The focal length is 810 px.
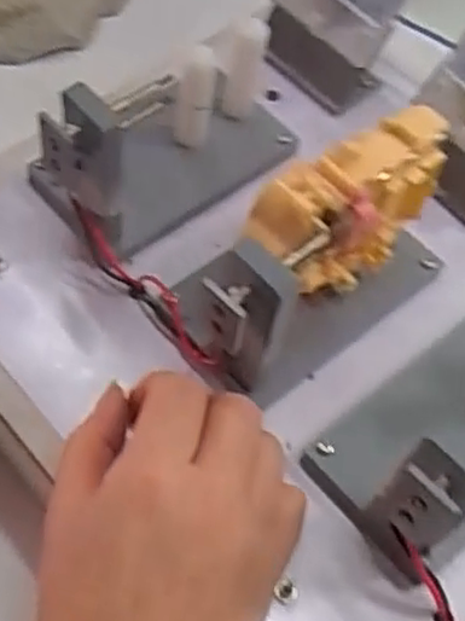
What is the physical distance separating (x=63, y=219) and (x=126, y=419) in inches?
4.82

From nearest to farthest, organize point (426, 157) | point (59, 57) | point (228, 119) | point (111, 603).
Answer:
1. point (111, 603)
2. point (426, 157)
3. point (228, 119)
4. point (59, 57)

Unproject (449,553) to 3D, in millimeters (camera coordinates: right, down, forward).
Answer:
(84, 95, 315)

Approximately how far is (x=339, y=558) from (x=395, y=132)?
0.167 meters

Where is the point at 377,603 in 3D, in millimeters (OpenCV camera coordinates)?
(56, 113, 308)

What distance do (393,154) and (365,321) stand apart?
0.080 m

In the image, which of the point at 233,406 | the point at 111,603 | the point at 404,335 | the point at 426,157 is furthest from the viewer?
the point at 404,335

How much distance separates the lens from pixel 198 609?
26.2 centimetres

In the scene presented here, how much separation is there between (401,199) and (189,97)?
11.2 cm

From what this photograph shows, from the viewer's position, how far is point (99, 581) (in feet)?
0.837

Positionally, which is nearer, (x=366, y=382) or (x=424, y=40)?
(x=366, y=382)

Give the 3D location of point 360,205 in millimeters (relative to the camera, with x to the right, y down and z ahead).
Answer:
(46, -37, 307)

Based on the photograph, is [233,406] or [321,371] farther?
[321,371]

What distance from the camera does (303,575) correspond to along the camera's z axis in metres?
0.309

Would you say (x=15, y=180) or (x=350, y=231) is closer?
(x=350, y=231)

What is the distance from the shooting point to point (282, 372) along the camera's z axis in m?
0.355

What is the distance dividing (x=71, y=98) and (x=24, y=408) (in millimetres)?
126

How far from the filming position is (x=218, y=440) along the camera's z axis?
28.7cm

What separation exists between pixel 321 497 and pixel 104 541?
102 mm

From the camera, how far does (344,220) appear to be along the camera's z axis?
0.308m

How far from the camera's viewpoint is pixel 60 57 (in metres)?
0.529

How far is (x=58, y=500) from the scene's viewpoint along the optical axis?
284 millimetres

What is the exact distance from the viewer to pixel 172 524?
26.2 centimetres
